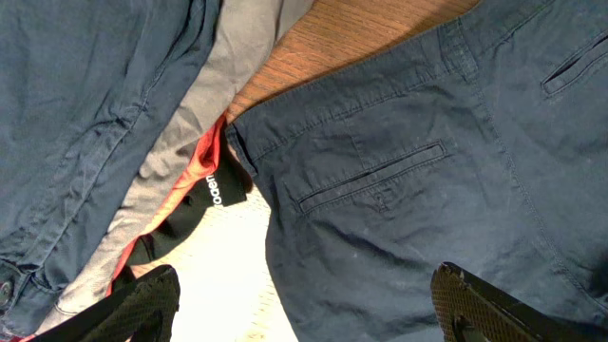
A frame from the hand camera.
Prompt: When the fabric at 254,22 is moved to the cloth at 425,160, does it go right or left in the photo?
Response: Right.

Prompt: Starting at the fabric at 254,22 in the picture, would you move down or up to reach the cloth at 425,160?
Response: Down.

